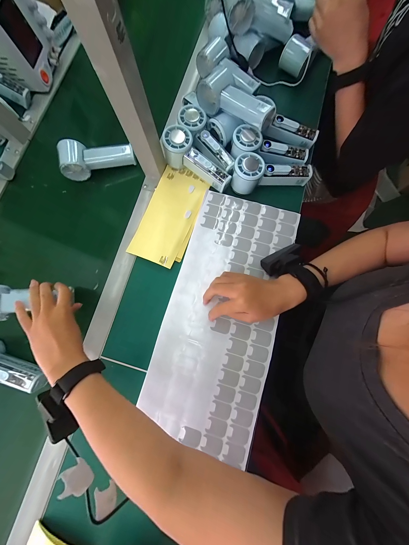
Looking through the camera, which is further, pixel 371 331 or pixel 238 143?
pixel 238 143

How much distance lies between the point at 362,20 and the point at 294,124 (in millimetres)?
181

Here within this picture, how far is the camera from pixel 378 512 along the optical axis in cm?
15.7

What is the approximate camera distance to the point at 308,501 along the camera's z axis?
0.592 ft

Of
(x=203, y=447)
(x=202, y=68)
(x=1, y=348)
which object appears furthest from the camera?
(x=202, y=68)

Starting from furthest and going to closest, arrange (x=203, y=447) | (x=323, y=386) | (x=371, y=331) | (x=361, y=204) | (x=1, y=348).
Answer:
1. (x=361, y=204)
2. (x=1, y=348)
3. (x=203, y=447)
4. (x=323, y=386)
5. (x=371, y=331)

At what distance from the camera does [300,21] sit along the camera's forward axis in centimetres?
52.3

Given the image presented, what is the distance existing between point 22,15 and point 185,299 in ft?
2.176

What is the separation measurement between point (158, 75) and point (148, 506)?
4.182 feet

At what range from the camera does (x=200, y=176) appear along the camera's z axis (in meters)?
0.412

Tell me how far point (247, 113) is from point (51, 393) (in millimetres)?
548

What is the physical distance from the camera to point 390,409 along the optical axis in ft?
0.614

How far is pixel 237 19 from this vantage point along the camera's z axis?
1.356 ft

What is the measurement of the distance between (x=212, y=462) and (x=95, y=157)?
54.7cm

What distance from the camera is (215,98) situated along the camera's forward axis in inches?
14.80

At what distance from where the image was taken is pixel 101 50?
0.734ft

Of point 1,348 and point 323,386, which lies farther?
point 1,348

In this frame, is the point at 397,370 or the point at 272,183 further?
the point at 272,183

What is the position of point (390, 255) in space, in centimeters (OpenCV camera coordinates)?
(28.5, -2.6, 30.4)

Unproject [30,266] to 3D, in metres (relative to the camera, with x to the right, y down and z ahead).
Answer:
(-0.495, -0.017, 0.564)

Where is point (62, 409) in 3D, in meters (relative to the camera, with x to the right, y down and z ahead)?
(-0.190, 0.184, 0.266)

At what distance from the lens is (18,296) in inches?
13.60

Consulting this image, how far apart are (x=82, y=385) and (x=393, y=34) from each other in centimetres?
78.5
